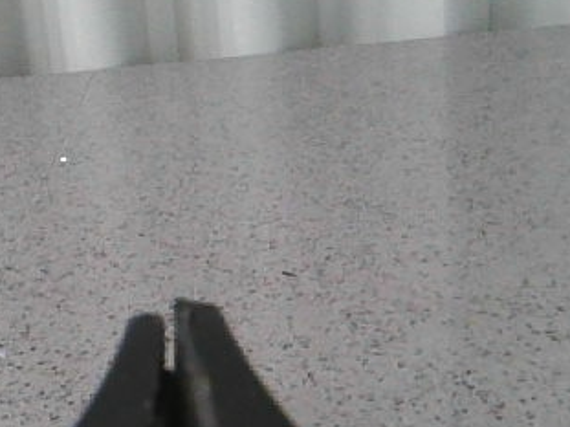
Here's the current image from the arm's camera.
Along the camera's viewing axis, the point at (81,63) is 70 cm out.
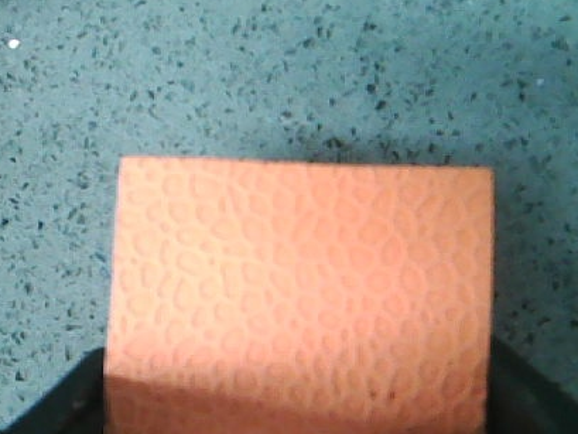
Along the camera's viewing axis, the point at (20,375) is 18 cm out.
